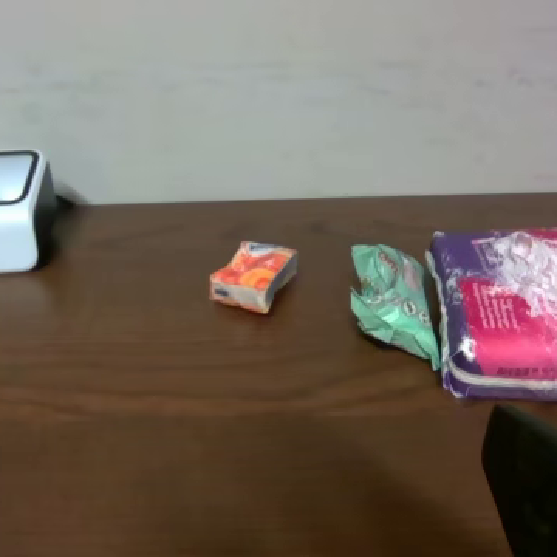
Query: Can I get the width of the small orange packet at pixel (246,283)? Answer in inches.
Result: roughly 2.1 inches
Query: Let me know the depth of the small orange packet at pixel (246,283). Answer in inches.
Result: Maybe 15.8 inches.
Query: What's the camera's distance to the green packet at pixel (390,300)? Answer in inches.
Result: Somewhere near 14.1 inches.
